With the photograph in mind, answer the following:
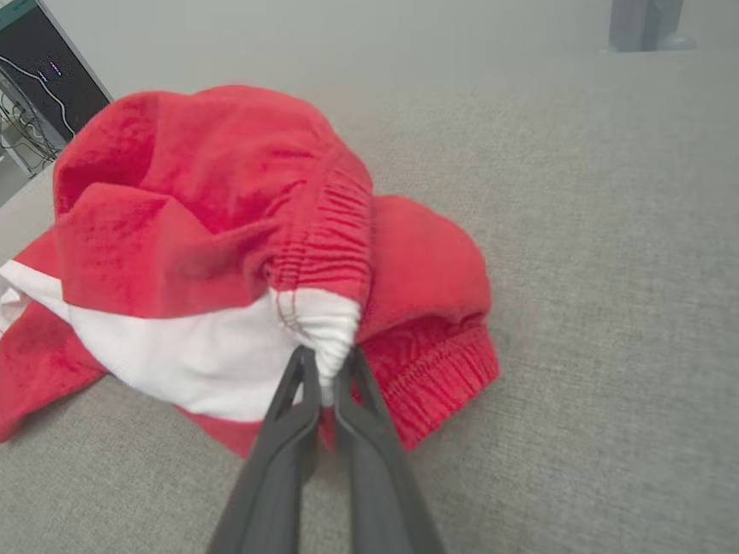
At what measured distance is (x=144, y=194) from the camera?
13.0 centimetres

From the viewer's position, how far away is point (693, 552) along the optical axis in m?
0.103

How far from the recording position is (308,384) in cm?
8.3

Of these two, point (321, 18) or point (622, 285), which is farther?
point (321, 18)

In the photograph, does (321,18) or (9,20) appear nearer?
(321,18)

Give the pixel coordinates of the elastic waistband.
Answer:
(330, 223)

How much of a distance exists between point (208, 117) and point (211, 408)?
91 millimetres

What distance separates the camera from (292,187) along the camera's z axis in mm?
108

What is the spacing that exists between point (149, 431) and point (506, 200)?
0.192 m

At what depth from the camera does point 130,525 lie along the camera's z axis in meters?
0.148

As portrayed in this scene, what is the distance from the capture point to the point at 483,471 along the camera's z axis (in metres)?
0.127

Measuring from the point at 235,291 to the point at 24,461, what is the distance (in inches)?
7.30

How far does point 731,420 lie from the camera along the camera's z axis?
0.394 feet

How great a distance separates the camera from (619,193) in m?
0.189

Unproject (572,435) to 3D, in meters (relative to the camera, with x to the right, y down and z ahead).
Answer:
(0.060, 0.047, 0.128)

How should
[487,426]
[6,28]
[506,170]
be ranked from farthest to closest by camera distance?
[6,28] > [506,170] > [487,426]

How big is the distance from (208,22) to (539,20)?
507 mm

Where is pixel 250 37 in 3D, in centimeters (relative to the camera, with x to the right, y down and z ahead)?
(-19.4, -38.7, 69.8)
